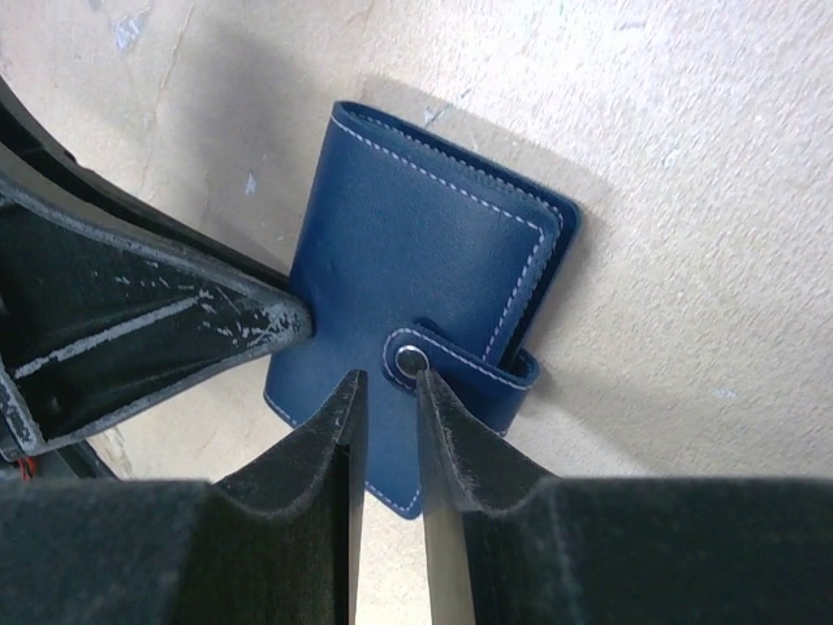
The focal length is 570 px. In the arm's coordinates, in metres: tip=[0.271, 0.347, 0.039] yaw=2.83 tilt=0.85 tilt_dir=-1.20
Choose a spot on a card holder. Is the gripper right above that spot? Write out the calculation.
Card holder: at (421, 249)
Where the gripper would land: (406, 371)
Error right in the image: about 0.001 m
Error up in the image: about 0.033 m
Image right, in the arm's axes = (cos(yaw), sin(yaw)) = (cos(2.83), sin(2.83)) = (-0.952, 0.307)
Image up, in the arm's axes = (-sin(yaw), cos(yaw)) = (-0.307, -0.952)
Move = error right * image right + error up * image up = 0.001 * (-0.952, 0.307) + 0.033 * (-0.307, -0.952) = (-0.011, -0.031) m
Goal = tip + move = (0.271, 0.347) + (-0.011, -0.031) = (0.260, 0.316) m
Distance to move = sqrt((-0.011)^2 + (-0.031)^2) = 0.033 m
Lined up (within 0.02 m)? 0.033 >= 0.02, so no
